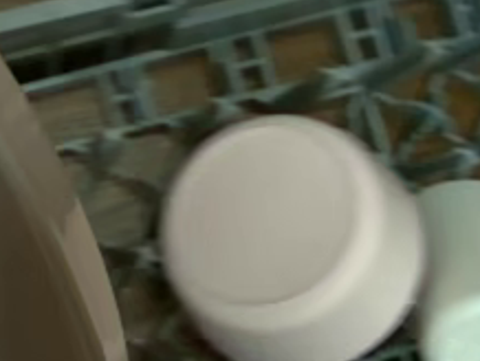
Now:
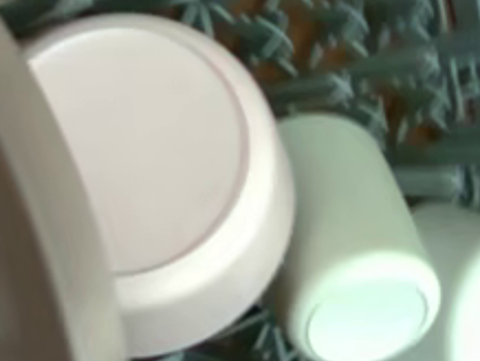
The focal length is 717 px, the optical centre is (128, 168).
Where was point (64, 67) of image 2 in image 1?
[226, 158]
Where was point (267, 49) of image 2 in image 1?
[426, 126]
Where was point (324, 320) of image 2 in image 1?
[455, 352]
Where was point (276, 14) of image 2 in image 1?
[434, 94]
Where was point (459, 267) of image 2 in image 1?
out of view
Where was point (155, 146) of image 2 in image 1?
[289, 212]
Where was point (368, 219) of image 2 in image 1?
out of view
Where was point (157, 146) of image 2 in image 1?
[291, 212]
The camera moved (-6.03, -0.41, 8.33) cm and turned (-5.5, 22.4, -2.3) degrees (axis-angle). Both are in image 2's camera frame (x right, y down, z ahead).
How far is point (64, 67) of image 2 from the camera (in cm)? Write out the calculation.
Match in image 1: (226, 158)
Lens distortion: small
Corrected for the turn = (226, 158) rotated by (5.5, -22.4, 2.3) degrees = (-58, 85)
Shift in x = -58 - 64 = -122 px
Pixels from centre = -58 - 128 = -186 px
Depth = (focal length * move right - pixels from centre * move ahead) / shift = (717 * (-6.03) - (-186) * 8.33) / (-122) = (-4323.51 - (-1549.38)) / (-122) = -2774.13 / (-122) = 22.7 cm
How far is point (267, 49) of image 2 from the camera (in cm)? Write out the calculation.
Match in image 1: (426, 126)
Lens distortion: small
Corrected for the turn = (426, 126) rotated by (5.5, -22.4, 2.3) degrees = (134, 67)
Shift in x = 134 - 267 = -133 px
Pixels from centre = 134 - 128 = 6 px
Depth = (focal length * move right - pixels from centre * move ahead) / shift = (717 * (-6.03) - 6 * 8.33) / (-133) = (-4323.51 - 49.98) / (-133) = -4373.49 / (-133) = 32.9 cm
